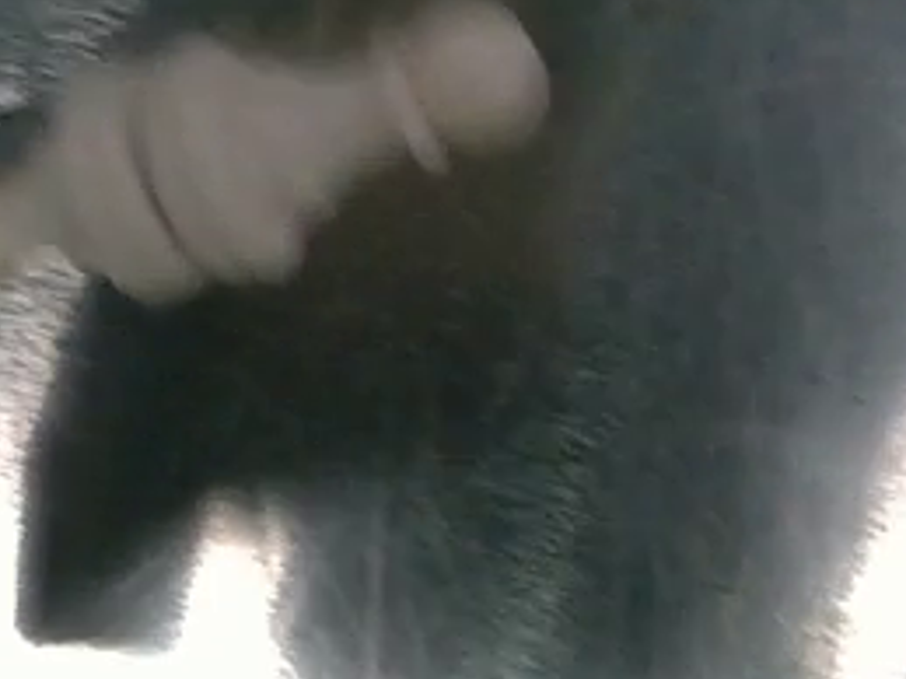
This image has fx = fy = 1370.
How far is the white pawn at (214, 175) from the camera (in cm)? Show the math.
True span ≈ 1.9 cm
Opposite edges: (191, 41), (233, 283)
Span in the image = √((233 - 191)² + (283 - 41)²) = 246 px
Distance from the camera = focal length · true span / span in the image = 1370 · 1.9 / 246 = 10.6 cm
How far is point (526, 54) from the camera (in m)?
0.099
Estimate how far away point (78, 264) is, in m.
0.107
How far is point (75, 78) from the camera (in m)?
0.102
